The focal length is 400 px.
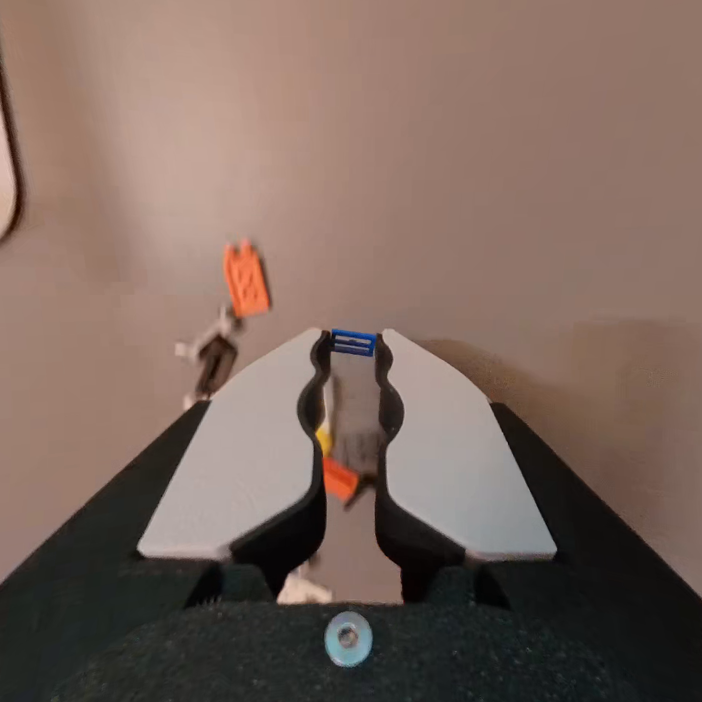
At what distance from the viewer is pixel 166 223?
186 millimetres

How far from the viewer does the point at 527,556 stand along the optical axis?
0.061m

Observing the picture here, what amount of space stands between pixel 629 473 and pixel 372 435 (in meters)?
0.126

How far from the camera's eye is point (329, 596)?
0.216 m

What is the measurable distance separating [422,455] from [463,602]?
28mm

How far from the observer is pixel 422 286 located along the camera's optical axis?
18.2cm

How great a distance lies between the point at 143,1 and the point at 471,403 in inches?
8.09

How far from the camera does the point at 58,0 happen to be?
172 millimetres

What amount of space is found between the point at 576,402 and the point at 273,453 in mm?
163

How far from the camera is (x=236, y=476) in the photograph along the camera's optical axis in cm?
7.4

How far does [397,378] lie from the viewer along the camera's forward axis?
102 mm

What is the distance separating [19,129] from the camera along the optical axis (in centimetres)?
18.3

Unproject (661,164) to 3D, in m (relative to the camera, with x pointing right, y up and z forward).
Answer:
(0.127, 0.076, 0.164)

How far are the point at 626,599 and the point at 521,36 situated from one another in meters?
0.192

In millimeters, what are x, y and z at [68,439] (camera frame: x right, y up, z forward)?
(-149, -48, 213)

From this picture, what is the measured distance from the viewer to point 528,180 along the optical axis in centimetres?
17.0

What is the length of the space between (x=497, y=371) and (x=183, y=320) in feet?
0.500

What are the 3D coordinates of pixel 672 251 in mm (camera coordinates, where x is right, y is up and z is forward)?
(138, 42, 170)
